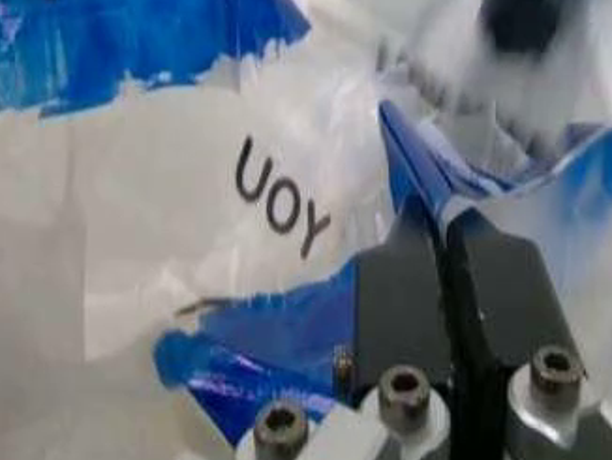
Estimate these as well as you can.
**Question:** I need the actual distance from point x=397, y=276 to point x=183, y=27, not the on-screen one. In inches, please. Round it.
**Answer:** 6

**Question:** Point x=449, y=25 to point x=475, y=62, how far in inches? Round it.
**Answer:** 1

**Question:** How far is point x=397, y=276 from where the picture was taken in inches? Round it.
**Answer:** 4

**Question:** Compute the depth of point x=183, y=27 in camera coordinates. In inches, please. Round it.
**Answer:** 9

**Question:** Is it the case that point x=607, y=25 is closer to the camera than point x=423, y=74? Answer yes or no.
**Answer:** Yes

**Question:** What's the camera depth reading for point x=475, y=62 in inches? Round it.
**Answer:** 14

